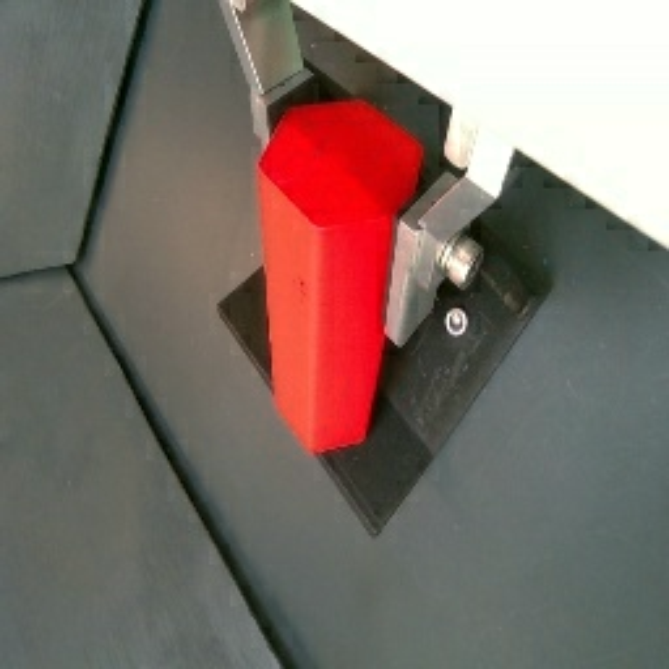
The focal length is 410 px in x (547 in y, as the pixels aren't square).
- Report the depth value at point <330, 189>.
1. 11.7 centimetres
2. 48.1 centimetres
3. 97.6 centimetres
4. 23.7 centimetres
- 1
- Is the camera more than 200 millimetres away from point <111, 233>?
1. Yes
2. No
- 1
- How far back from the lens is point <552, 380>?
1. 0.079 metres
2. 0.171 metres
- 2
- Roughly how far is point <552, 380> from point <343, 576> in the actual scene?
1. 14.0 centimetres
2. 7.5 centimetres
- 1
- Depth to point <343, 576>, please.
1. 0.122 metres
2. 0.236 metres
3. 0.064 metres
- 2
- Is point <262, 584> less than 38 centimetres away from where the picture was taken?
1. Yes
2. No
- 1
